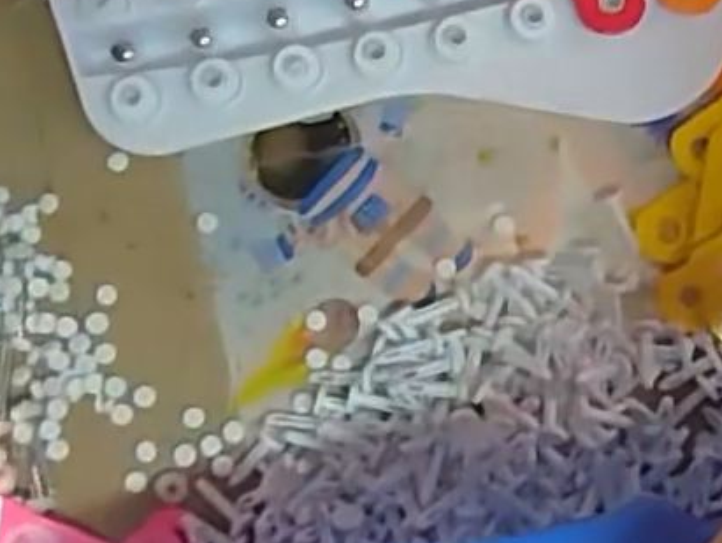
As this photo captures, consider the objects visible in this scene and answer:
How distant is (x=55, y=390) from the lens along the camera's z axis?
38.0 cm

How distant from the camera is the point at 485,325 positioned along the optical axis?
367mm

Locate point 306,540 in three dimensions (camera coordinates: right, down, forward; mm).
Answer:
(-17, 88, 352)

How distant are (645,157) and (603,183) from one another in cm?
1.9

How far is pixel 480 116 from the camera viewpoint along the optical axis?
15.08 inches

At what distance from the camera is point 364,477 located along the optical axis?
356 millimetres

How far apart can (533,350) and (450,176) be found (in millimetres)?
71

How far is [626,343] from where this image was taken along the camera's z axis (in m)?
0.361

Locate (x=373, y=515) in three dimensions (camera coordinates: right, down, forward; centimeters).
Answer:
(0.5, 8.1, 35.3)

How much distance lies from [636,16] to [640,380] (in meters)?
0.126

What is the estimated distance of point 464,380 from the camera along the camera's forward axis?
36.2 cm

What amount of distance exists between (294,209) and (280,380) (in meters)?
0.062

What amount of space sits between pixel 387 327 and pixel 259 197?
67 mm

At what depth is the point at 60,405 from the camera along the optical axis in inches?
14.95

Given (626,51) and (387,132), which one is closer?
(626,51)

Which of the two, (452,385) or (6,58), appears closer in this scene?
(452,385)

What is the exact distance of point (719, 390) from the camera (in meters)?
0.361

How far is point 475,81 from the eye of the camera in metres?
0.350

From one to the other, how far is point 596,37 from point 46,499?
249 mm

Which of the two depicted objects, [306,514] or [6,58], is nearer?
[306,514]

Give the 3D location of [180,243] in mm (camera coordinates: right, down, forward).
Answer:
(-66, -11, 383)
